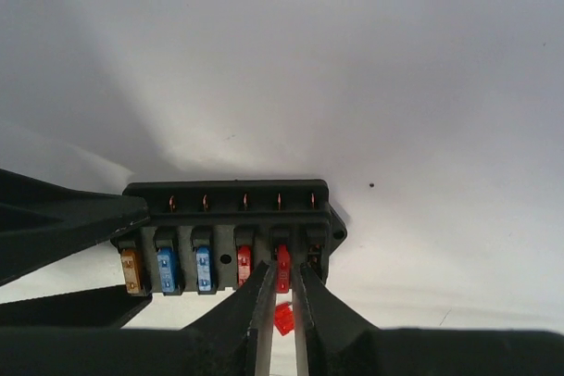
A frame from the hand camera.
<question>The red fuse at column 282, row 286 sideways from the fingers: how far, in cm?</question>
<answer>Close to 0.2 cm right.</answer>
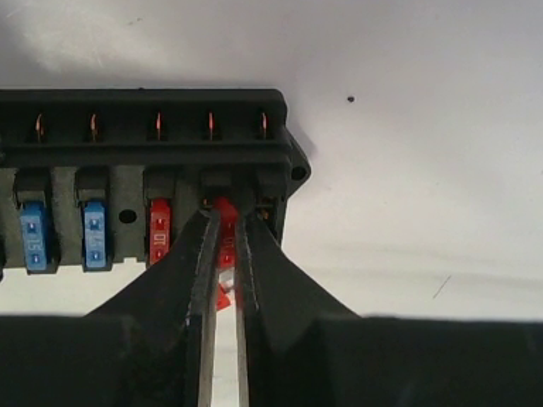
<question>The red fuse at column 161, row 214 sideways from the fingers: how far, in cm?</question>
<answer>Close to 1.5 cm left.</answer>
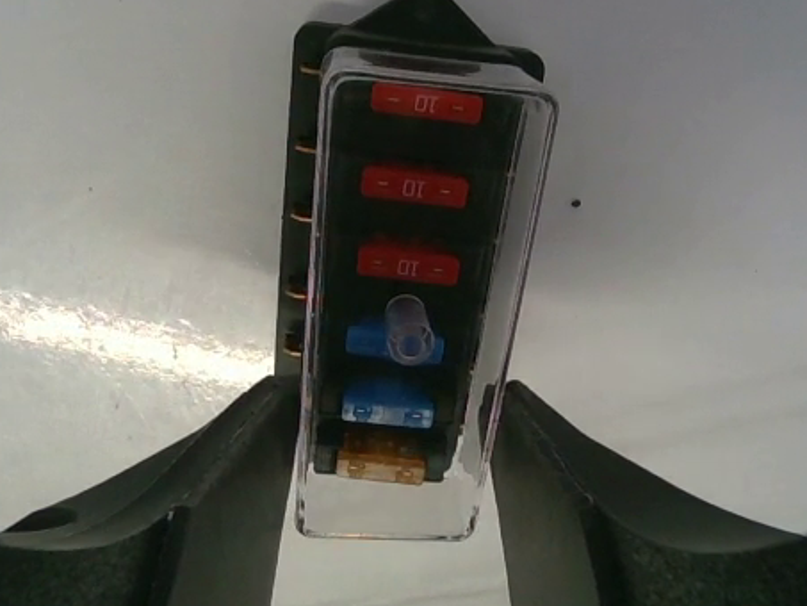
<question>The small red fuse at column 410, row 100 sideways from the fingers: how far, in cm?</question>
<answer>Close to 0.6 cm right.</answer>
